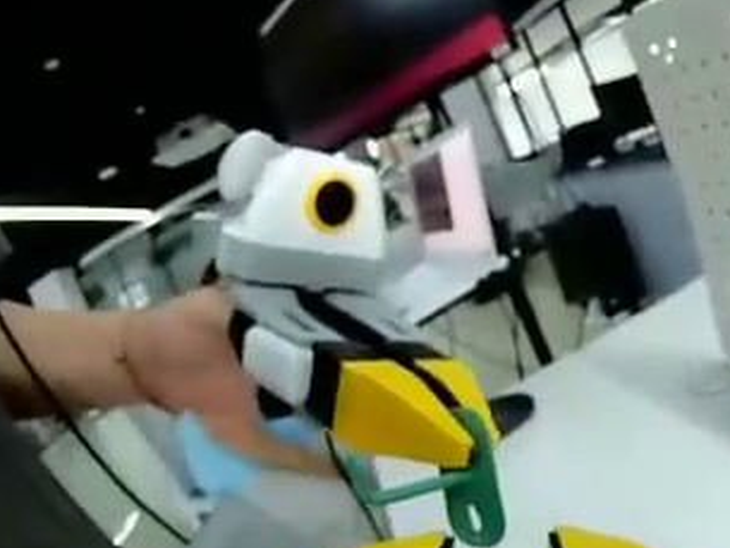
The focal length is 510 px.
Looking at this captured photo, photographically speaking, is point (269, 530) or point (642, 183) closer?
point (269, 530)

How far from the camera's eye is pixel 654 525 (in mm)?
303

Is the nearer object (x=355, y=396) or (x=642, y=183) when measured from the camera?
(x=355, y=396)

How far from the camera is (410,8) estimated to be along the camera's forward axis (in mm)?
714

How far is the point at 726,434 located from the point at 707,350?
163 millimetres

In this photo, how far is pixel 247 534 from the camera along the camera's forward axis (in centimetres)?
32.7

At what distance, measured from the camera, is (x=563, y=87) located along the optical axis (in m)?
5.117

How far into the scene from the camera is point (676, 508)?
1.002ft

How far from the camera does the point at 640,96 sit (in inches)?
98.65

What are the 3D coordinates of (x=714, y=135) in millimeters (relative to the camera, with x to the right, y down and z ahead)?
(275, -120, 329)

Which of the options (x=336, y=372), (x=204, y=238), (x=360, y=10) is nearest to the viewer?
(x=336, y=372)

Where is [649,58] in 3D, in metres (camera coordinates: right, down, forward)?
(0.238, -0.197, 0.366)

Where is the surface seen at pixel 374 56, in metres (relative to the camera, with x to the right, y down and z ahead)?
(0.000, -0.367, 0.808)

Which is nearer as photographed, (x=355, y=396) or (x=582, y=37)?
(x=355, y=396)

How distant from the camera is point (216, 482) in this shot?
1183 millimetres

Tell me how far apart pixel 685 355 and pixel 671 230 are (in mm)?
1878

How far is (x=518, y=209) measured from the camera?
4831 millimetres

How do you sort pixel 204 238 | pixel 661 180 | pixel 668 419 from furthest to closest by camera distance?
pixel 204 238 → pixel 661 180 → pixel 668 419

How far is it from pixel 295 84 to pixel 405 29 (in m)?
0.324

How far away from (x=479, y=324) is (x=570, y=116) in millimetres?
3475

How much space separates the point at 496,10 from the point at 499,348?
238.2cm

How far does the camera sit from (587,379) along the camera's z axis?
22.28 inches
